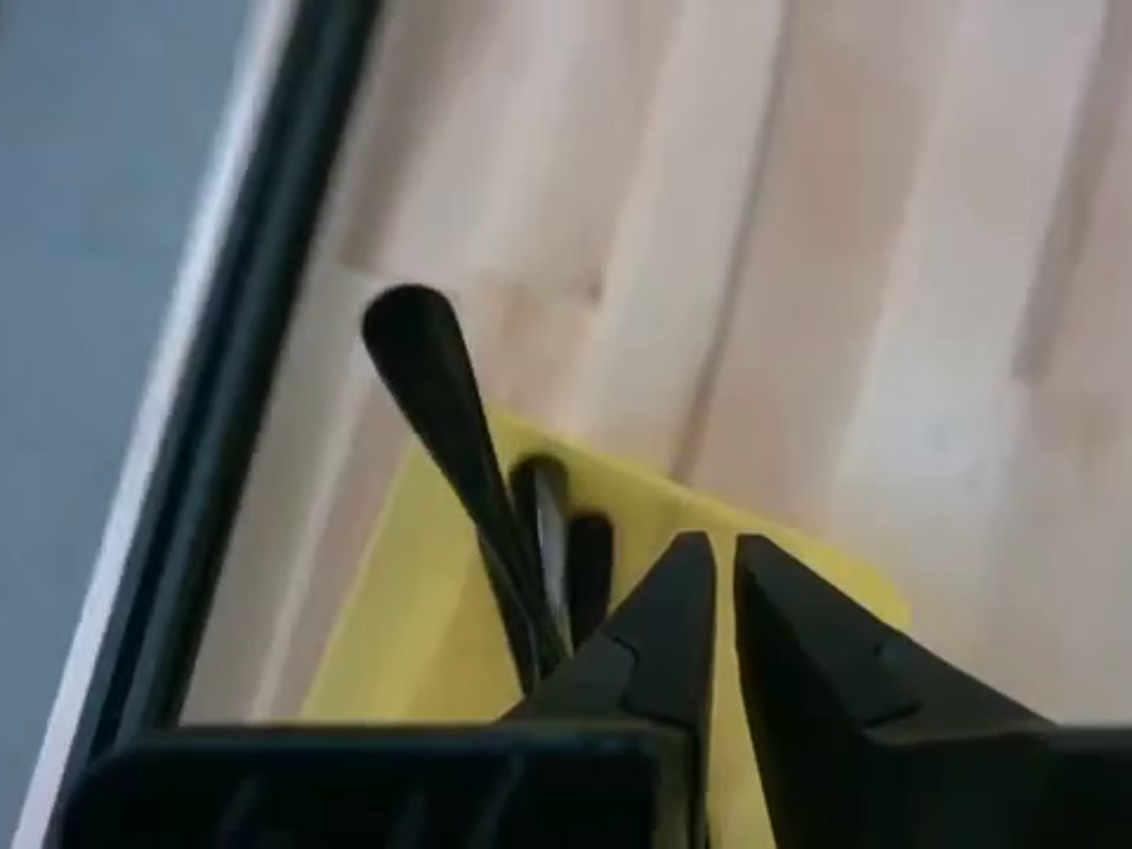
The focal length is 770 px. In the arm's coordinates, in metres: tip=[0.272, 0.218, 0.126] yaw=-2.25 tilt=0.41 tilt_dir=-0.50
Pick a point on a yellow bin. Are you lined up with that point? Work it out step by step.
Yellow bin: at (416, 668)
Where the gripper would land: (721, 513)
Gap right in the picture ≈ -0.098 m
Gap up in the picture ≈ -0.049 m
Picture right, in the arm's axes = (cos(yaw), sin(yaw)) = (cos(-2.25), sin(-2.25)) = (-0.628, -0.778)
Picture up, in the arm's axes = (-sin(yaw), cos(yaw)) = (0.778, -0.628)
Move = gap right × picture right + gap up × picture up = -0.098 × (-0.628, -0.778) + (-0.049) × (0.778, -0.628) = (0.023, 0.107) m
New position = tip + move = (0.272, 0.218) + (0.023, 0.107) = (0.295, 0.325) m
Distance to move = √(0.023² + 0.107²) = 0.109 m
Lined up (within 0.02 m)? 0.109 ≥ 0.02, so no
